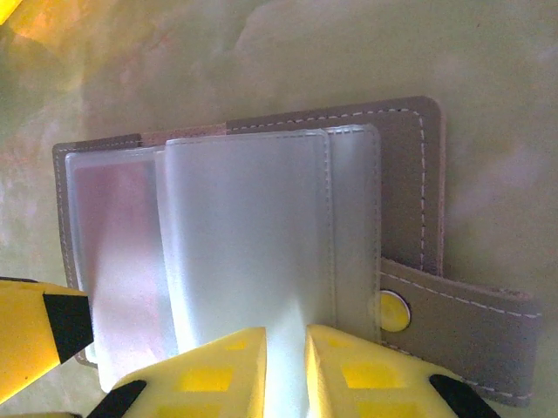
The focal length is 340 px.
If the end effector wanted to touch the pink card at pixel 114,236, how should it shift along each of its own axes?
The three-part move needed to put the fingertips on the pink card at pixel 114,236 is 2.7 inches left, 0.3 inches up and 1.9 inches forward.
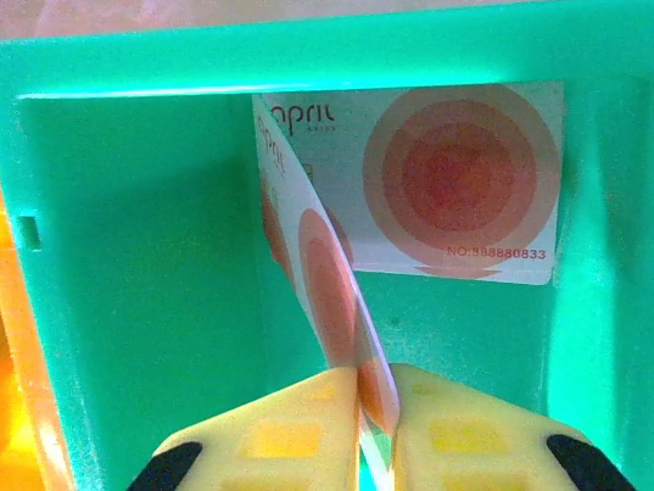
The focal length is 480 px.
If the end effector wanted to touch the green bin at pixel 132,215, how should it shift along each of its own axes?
The three-part move needed to put the fingertips on the green bin at pixel 132,215 is 2.2 inches left, 0.9 inches up and 1.1 inches forward.
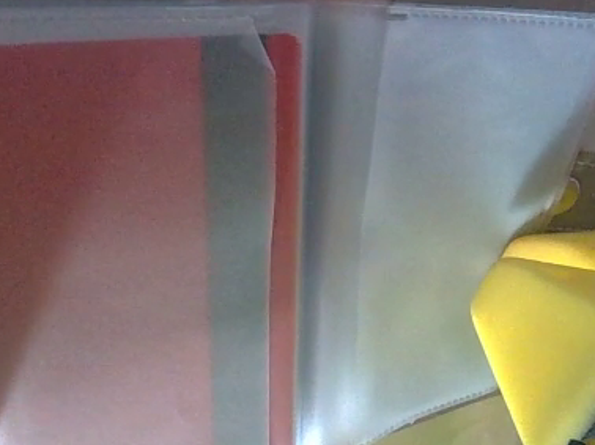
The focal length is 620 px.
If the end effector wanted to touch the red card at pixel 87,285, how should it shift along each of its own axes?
The three-part move needed to put the fingertips on the red card at pixel 87,285 is 1.1 inches left, 0.7 inches up and 0.4 inches forward.
